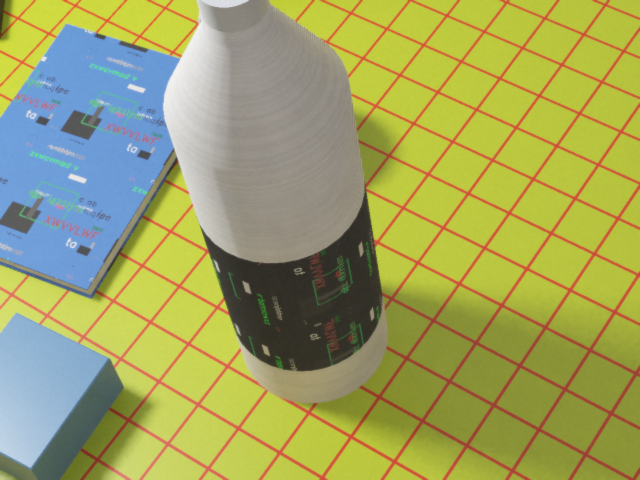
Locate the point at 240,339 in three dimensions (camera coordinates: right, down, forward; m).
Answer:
(-0.045, 0.056, 0.841)

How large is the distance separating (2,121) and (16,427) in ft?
0.80

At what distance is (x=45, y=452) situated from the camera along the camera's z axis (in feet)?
2.72

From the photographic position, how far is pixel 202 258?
92.8 centimetres

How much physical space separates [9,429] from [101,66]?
284mm

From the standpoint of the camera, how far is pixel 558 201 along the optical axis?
92.1 centimetres

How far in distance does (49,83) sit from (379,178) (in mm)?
238

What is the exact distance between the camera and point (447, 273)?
90.2 cm

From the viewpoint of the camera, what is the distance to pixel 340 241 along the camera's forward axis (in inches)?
29.22

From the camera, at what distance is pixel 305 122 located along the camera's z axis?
0.67 m

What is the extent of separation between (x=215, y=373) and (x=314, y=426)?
70mm

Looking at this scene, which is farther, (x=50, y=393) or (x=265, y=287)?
(x=50, y=393)

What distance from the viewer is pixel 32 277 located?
0.94m

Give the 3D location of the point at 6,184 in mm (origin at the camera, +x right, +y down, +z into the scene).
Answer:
(-203, -36, 962)

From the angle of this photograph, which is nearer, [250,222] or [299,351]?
[250,222]

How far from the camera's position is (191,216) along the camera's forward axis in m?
0.95

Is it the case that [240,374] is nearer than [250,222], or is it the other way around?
[250,222]
